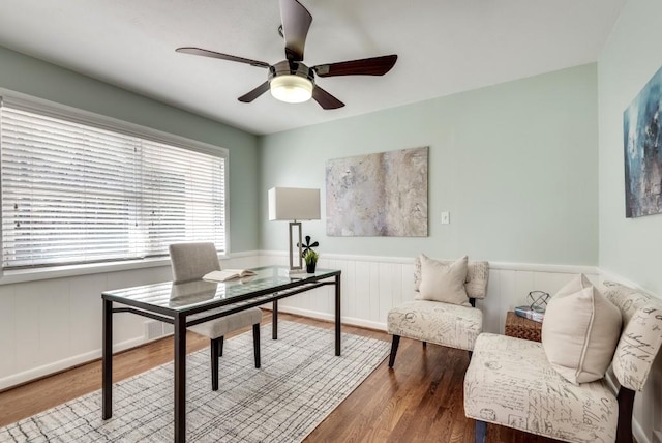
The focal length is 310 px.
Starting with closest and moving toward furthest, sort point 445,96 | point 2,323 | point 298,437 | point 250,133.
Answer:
point 298,437 → point 2,323 → point 445,96 → point 250,133

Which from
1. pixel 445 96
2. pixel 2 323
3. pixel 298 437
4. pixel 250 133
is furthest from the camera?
pixel 250 133

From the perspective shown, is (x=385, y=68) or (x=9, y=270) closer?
(x=385, y=68)

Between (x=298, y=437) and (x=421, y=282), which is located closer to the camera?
(x=298, y=437)

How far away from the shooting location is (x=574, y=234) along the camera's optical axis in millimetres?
2449

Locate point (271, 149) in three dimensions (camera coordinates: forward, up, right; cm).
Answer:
(420, 99, -82)

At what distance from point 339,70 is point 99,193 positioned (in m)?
2.33

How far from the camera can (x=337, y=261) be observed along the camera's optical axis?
11.9 ft

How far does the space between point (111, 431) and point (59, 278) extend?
1.37 metres

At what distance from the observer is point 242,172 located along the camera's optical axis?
13.4 ft

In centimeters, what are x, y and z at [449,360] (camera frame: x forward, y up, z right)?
(258, -117, 100)

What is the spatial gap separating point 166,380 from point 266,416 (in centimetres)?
95

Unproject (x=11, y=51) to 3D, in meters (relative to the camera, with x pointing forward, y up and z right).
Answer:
(2.18, 1.21, -2.28)

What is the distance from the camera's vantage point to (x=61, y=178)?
2.43 metres

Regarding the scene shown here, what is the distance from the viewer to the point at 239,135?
4055 mm

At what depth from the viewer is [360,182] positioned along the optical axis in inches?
135

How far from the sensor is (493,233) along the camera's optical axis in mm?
2770

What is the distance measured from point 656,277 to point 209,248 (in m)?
2.81

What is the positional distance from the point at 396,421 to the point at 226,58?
228 cm

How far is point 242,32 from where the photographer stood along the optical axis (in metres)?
1.98

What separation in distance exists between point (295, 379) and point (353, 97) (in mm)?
2556

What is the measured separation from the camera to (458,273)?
8.34ft

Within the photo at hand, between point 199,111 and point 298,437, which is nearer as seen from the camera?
point 298,437
